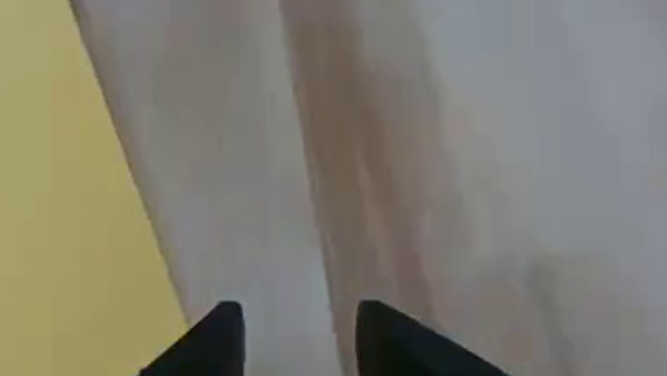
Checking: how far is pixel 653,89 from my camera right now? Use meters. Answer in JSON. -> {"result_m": 0.204}
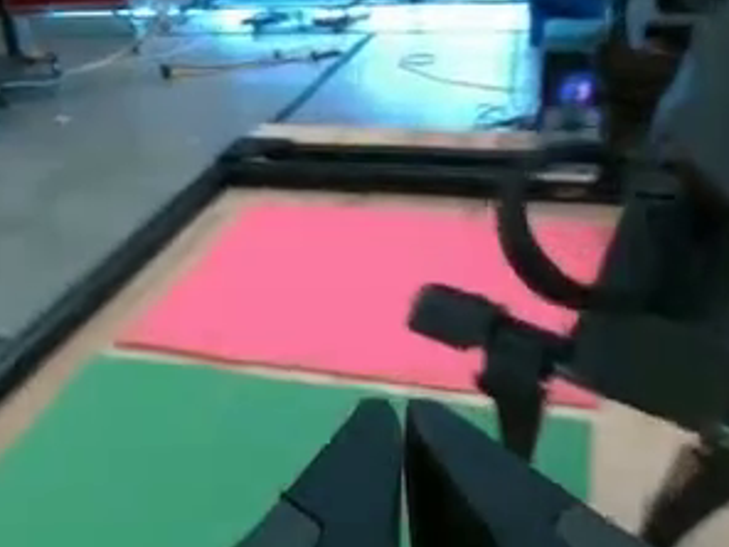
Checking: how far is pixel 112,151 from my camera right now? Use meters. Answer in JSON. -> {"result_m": 3.327}
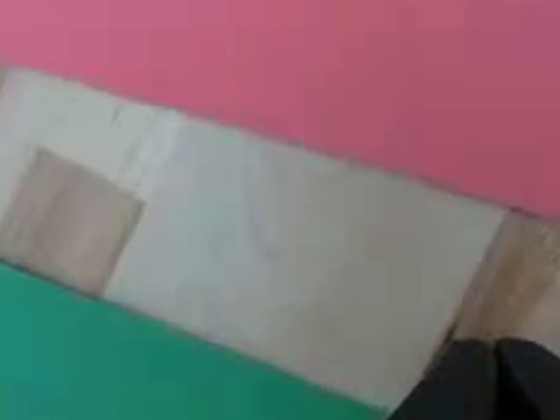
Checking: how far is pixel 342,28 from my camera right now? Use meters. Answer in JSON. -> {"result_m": 0.107}
